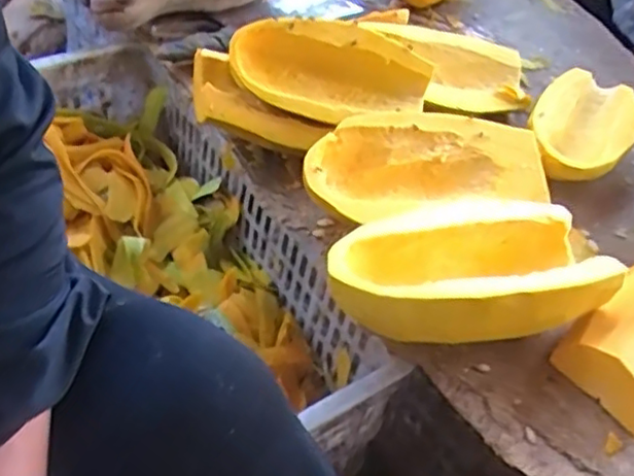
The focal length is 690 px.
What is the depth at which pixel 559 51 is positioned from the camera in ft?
2.961

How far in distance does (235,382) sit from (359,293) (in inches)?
6.42

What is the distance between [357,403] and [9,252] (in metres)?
0.300

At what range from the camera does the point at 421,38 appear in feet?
2.584

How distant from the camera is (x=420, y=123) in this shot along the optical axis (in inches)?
25.27

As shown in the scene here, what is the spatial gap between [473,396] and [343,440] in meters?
0.135

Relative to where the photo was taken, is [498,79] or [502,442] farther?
[498,79]

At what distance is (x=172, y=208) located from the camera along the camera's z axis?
2.492 ft

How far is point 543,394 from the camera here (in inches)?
21.51

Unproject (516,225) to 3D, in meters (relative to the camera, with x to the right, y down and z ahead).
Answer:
(0.161, -0.011, 0.572)

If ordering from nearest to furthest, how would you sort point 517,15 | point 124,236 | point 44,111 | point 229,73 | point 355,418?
point 44,111 < point 355,418 < point 229,73 < point 124,236 < point 517,15

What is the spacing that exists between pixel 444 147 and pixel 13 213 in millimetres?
419

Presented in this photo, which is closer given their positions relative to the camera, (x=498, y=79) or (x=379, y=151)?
(x=379, y=151)

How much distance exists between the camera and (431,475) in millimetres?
765

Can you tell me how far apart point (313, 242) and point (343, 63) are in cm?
17.4

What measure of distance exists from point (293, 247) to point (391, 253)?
0.485ft

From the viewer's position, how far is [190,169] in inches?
31.50

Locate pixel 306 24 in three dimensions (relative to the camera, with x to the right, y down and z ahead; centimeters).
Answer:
(-1.0, -19.9, 63.1)

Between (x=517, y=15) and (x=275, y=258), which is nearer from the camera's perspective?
(x=275, y=258)

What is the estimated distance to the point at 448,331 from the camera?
0.511 metres

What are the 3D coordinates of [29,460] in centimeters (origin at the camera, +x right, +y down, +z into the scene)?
(-13.7, 10.5, 32.4)

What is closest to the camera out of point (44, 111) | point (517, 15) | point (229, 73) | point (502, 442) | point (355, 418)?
point (44, 111)

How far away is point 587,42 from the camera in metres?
0.904
